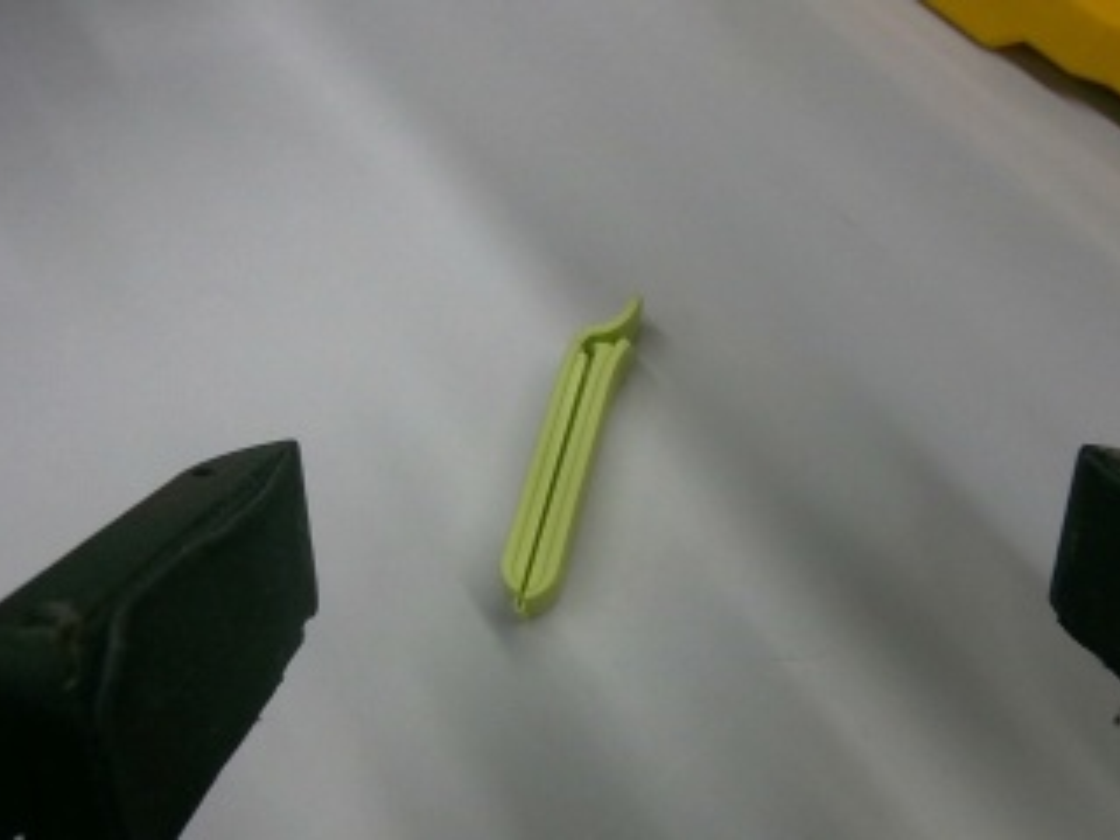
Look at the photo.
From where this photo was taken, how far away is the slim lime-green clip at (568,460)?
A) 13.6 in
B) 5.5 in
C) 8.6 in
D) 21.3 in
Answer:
B
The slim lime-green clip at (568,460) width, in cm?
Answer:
1.1 cm
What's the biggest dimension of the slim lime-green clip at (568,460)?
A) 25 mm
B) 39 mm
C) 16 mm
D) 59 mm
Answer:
D
